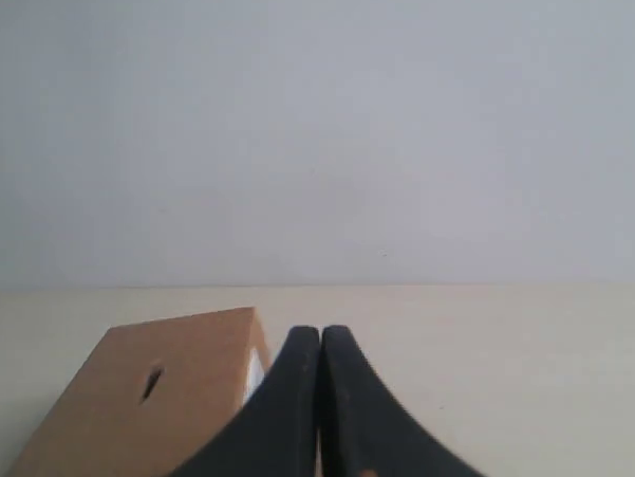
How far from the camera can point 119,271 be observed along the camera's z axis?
0.802 m

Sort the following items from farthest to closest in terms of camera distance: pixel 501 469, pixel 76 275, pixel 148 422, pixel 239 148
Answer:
pixel 76 275, pixel 239 148, pixel 501 469, pixel 148 422

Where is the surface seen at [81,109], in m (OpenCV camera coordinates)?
(-0.313, -0.171, 0.692)

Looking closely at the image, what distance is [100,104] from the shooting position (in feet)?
2.243

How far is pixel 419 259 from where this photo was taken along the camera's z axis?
2.247 feet

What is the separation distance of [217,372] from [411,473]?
13.01 inches

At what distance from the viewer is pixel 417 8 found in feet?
1.801

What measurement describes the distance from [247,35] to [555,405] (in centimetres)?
49.6

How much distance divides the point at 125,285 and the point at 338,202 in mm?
369

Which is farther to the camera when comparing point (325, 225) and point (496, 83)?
point (325, 225)

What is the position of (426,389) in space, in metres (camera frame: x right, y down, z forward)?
(0.103, 0.142, 0.499)

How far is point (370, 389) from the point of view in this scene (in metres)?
0.089

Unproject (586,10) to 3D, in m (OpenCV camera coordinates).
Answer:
(0.267, -0.227, 0.514)

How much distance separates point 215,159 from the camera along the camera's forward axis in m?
0.688

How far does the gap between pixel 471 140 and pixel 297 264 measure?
288 millimetres

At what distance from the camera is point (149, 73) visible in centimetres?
65.0

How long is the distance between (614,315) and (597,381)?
12.7 centimetres

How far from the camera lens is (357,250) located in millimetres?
702

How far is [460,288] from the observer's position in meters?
0.678

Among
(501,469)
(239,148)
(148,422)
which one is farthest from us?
(239,148)

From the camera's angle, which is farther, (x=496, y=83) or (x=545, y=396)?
(x=496, y=83)

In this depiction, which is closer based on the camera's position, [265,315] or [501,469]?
[501,469]
